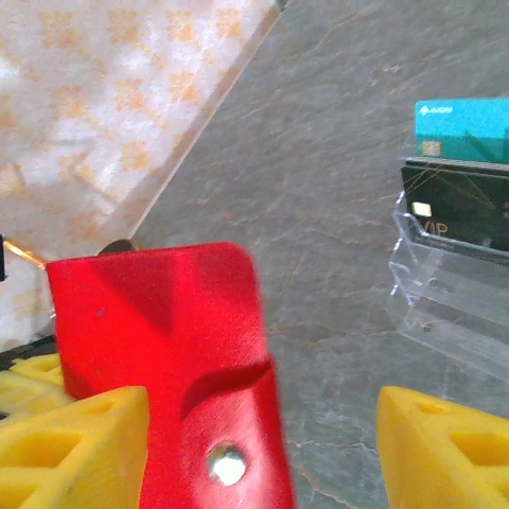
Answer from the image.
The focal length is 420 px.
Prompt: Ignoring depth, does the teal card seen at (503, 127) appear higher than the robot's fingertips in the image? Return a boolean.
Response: True.

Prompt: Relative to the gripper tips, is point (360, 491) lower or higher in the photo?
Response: In the photo, point (360, 491) appears lower than the gripper tips.

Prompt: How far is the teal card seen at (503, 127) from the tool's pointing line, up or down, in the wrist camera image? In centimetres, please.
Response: The teal card seen at (503, 127) is 3.8 centimetres up.

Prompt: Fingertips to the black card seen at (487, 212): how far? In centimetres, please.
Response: About 17.8 centimetres from the black card seen at (487, 212).

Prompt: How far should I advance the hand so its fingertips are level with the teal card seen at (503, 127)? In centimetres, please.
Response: The teal card seen at (503, 127) is 14.3 centimetres ahead.

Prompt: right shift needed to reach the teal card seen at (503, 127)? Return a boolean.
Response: True

